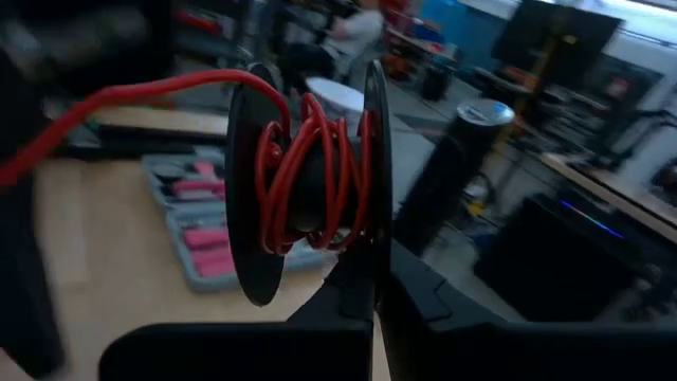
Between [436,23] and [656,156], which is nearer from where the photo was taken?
[656,156]

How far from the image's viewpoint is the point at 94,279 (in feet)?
1.123

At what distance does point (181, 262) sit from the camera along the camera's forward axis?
39.4cm

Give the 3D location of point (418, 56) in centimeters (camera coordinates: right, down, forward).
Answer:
(117.5, -206.5, 522.2)

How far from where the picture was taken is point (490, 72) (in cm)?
246.9

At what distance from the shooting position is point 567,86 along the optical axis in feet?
6.920

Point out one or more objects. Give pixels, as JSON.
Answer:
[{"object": "thin red wire", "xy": [316, 174]}]

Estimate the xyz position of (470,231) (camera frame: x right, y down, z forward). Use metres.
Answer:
(0.884, 0.268, 2.351)

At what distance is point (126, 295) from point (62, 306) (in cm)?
5.0

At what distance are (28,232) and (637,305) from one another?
3024mm

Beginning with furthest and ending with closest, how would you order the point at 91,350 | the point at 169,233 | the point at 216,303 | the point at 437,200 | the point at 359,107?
the point at 359,107 → the point at 437,200 → the point at 169,233 → the point at 216,303 → the point at 91,350

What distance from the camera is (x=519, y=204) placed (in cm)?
179.9

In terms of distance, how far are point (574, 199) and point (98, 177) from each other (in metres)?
2.384

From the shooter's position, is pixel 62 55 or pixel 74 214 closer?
pixel 62 55

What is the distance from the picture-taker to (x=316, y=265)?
474 millimetres

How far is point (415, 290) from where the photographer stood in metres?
0.069

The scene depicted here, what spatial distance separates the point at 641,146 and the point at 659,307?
108.5 cm

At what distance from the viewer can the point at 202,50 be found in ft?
8.625
